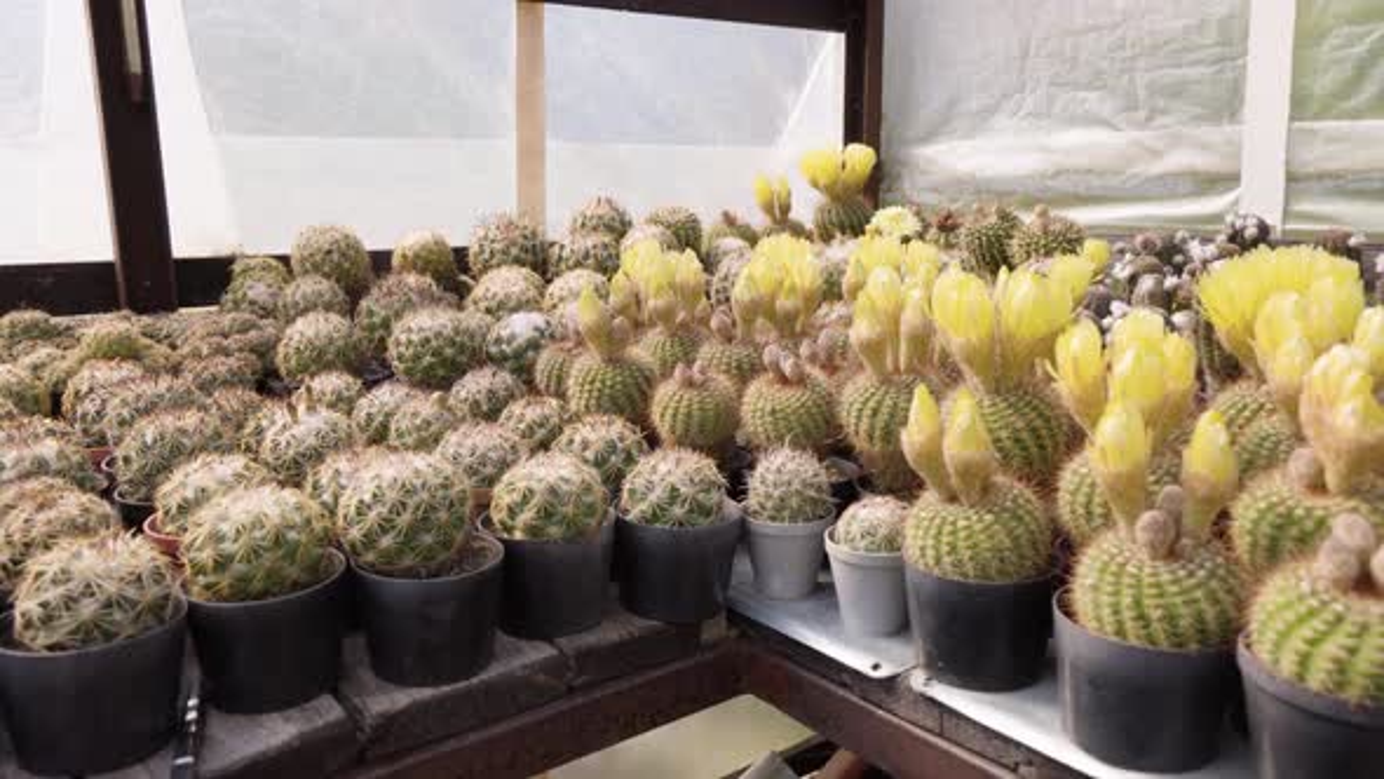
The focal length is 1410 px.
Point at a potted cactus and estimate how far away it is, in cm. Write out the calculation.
Position in the image: (1152, 604)
Opposite edges: (1138, 768), (1143, 421)
Size in pixels = √((1143 − 1138)² + (768 − 421)²) = 347 px
Actual size ≈ 16.3 cm
Distance from the camera = focal length × actual size / size in pixels = 1410 × 16.3 / 347 = 66.2 cm
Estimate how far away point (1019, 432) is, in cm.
82.1
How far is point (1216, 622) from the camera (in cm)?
65.1
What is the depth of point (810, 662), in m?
0.85
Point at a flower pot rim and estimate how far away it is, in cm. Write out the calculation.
Position in the image: (1124, 644)
Opposite edges: (1054, 611), (1228, 653)
Size in pixels = √((1228 − 1054)² + (653 − 611)²) = 179 px
Actual size ≈ 8.9 cm
Distance from the camera = focal length × actual size / size in pixels = 1410 × 8.9 / 179 = 70.1 cm
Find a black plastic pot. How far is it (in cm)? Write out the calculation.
Position in the image: (1141, 700)
Opposite edges: (1059, 667), (1220, 730)
Size in pixels = √((1220 − 1059)² + (730 − 667)²) = 173 px
Actual size ≈ 8.3 cm
Distance from the camera = focal length × actual size / size in pixels = 1410 × 8.3 / 173 = 67.6 cm
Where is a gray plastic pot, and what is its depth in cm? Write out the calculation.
Position in the image: (869, 590)
Opposite edges: (831, 526), (892, 634)
Size in pixels = √((892 − 831)² + (634 − 526)²) = 124 px
Actual size ≈ 7.3 cm
Distance from the camera = focal length × actual size / size in pixels = 1410 × 7.3 / 124 = 83.0 cm
